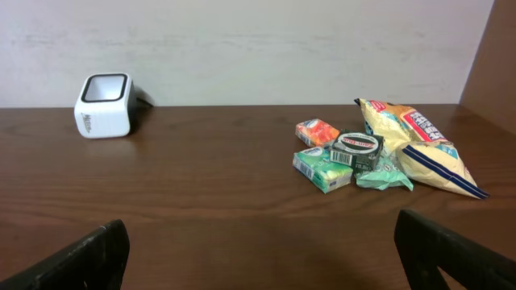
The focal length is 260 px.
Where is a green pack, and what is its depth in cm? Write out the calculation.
Position in the image: (328, 174)
Edge pixels: (303, 150), (342, 185)
Size in the image = sqrt((342 - 303)**2 + (185 - 150)**2) = 52 px
Physical size ~ 7.6 cm
Distance from the camera = focal length * physical size / size in the image = 260 * 7.6 / 52 = 38.0 cm
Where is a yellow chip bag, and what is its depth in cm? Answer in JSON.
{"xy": [425, 152], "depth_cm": 34.0}
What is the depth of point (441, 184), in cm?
35.5
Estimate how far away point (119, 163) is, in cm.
41.2
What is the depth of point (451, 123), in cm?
55.3
